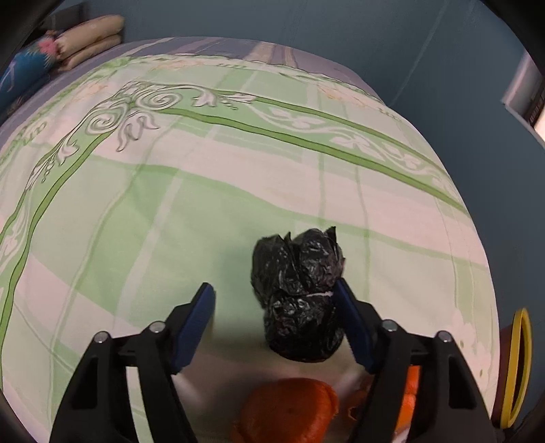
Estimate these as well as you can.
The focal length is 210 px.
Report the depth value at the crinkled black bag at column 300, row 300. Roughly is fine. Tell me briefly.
10 centimeters or so.
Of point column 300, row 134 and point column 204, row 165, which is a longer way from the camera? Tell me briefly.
That would be point column 300, row 134.
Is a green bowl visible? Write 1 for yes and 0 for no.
0
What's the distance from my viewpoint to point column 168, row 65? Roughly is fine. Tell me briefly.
Depth: 30 centimeters.
